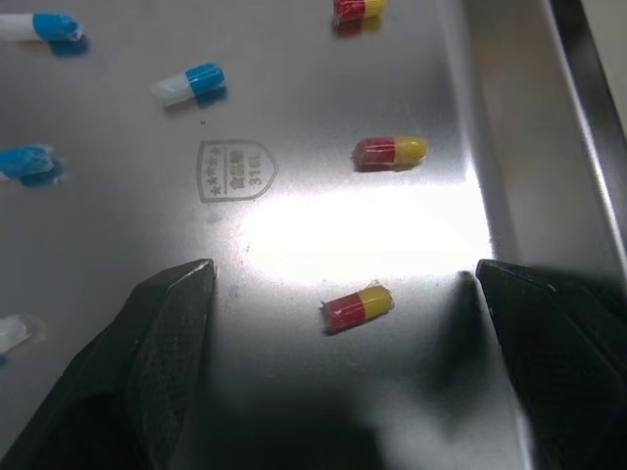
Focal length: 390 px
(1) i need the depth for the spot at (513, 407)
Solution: About 0.095 metres.
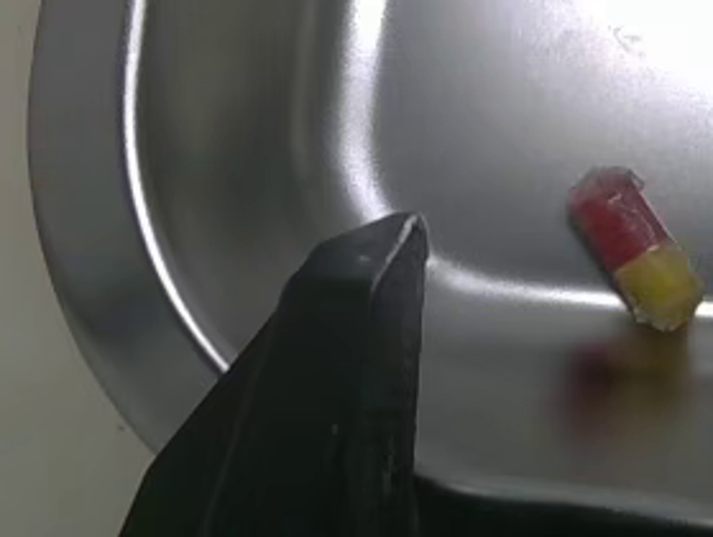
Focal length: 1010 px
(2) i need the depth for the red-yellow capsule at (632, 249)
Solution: About 0.106 metres.
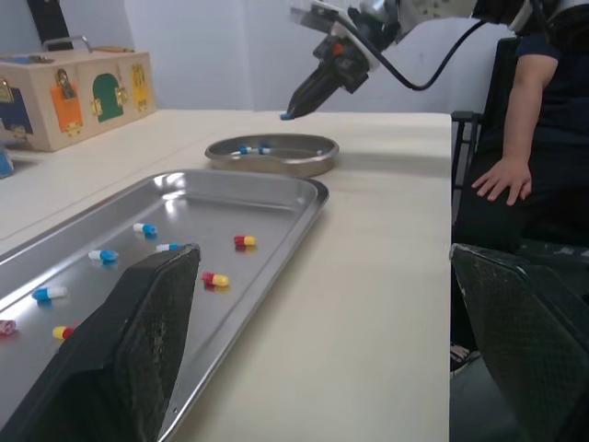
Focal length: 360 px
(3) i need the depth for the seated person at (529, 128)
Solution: About 0.862 metres.
